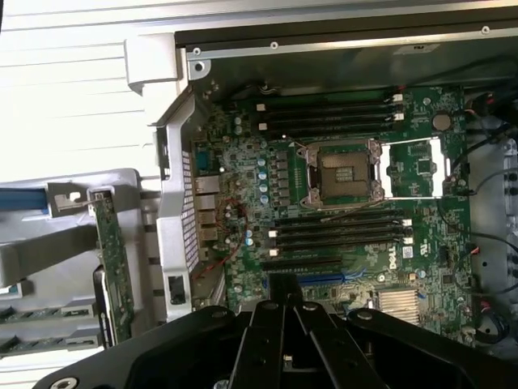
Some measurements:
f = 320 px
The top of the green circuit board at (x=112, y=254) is 7.7cm above the table.
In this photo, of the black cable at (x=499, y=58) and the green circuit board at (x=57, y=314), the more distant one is the green circuit board.
